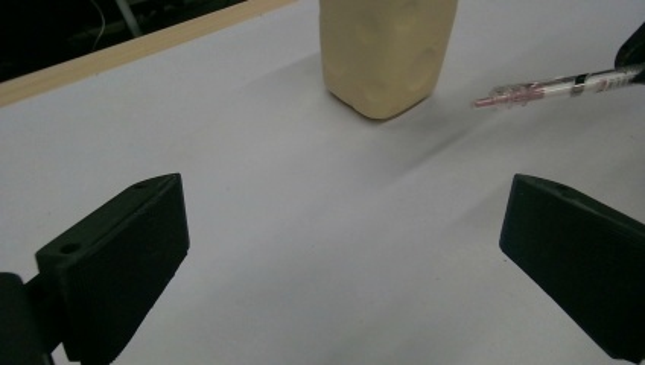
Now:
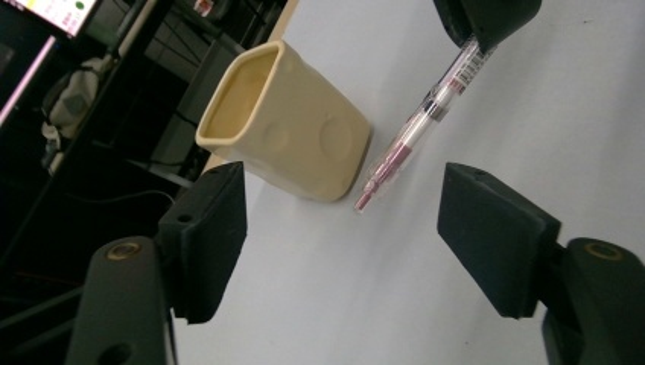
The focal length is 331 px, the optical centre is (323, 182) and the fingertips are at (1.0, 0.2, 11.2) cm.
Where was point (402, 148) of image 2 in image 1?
[540, 90]
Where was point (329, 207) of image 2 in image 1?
[361, 124]
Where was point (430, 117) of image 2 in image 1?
[571, 90]
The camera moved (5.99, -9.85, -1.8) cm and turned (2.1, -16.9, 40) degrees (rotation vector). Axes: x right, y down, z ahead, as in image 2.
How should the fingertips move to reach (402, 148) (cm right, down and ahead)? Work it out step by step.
Match in image 1: (540, 90)
Lens distortion: small
Without the rotation = (540, 90) rotated by (-2.1, 16.9, -40) degrees = (556, -97)
Parallax in y = -97 − 148 = -245 px
Pixels from centre = -97 − 182 = -279 px
Depth = (focal length × move down − pixels from centre × move ahead) ÷ parallax = (331 × (-9.85) − (-279) × (-1.8)) ÷ (-245) = (-3260.35 − 502.2) ÷ (-245) = -3762.55 ÷ (-245) = 15.4 cm
Right of the camera = (x − centre x) × depth ÷ focal length = (402 − 323) × 15.4 ÷ 331 = 3.7 cm
Down from the camera = (y − centre y) × depth ÷ focal length = (148 − 182) × 15.4 ÷ 331 = -1.6 cm
From the fingertips = (right, down, depth) − fingertips = (3.7, -1.6, 15.4) − (1.0, 0.2, 11.2) = (2.7, -1.8, 4.2) cm
Between the fingers? no
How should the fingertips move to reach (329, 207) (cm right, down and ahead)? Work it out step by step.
Match in image 1: (361, 124)
Lens distortion: small
Without the rotation = (361, 124) rotated by (-2.1, 16.9, -40) degrees = (411, 87)
Parallax in y = 87 − 207 = -120 px
Pixels from centre = 87 − 182 = -95 px
Depth = (focal length × move down − pixels from centre × move ahead) ÷ parallax = (331 × (-9.85) − (-95) × (-1.8)) ÷ (-120) = (-3260.35 − 171) ÷ (-120) = -3431.35 ÷ (-120) = 28.6 cm
Right of the camera = (x − centre x) × depth ÷ focal length = (329 − 323) × 28.6 ÷ 331 = 0.5 cm
Down from the camera = (y − centre y) × depth ÷ focal length = (207 − 182) × 28.6 ÷ 331 = 2.2 cm
From the fingertips = (right, down, depth) − fingertips = (0.5, 2.2, 28.6) − (1.0, 0.2, 11.2) = (-0.5, 2.0, 17.4) cm
Between the fingers? no
